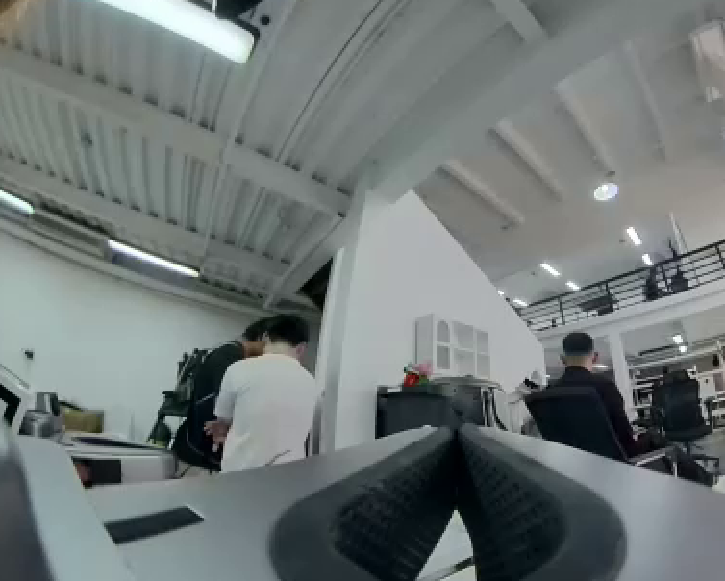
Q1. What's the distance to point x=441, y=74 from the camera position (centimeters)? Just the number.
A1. 147

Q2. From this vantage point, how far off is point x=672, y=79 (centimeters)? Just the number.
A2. 250

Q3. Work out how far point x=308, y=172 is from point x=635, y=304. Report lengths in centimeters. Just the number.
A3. 655

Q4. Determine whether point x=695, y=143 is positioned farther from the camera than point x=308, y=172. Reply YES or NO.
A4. YES

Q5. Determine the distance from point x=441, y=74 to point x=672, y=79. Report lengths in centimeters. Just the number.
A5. 548

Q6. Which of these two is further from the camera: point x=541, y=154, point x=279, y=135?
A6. point x=541, y=154

